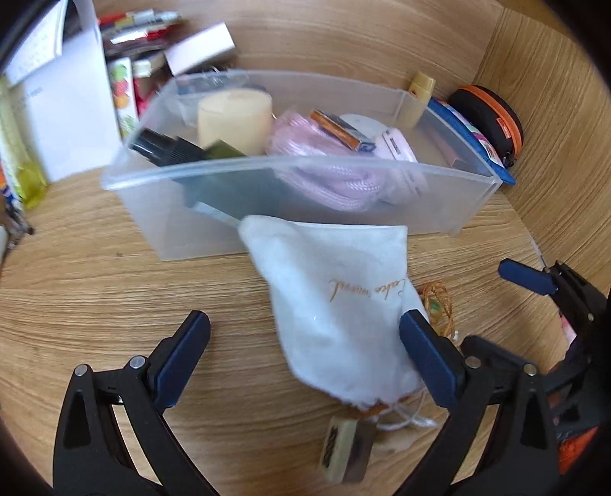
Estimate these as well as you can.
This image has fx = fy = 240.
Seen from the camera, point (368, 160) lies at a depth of 4.0in.
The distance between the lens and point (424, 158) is 8.5in.
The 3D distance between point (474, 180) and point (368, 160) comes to 3.5in.
